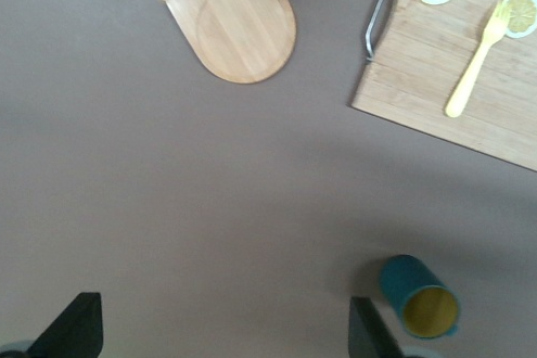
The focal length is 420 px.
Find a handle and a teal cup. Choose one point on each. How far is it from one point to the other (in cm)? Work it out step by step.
Handle: pixel (458, 101), depth ≈ 56.9 cm
Teal cup: pixel (426, 307), depth ≈ 60.3 cm
Offset in the image plane ≈ 29.4 cm
Depth offset = 60.3 − 56.9 = 3.4 cm
Straight-line distance = √(offset in the image plane² + depth offset²) = √(29.4² + 3.4²) = 29.6 cm
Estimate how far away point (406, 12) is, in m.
0.547
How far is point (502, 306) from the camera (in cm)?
67.0
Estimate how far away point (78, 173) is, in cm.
59.3
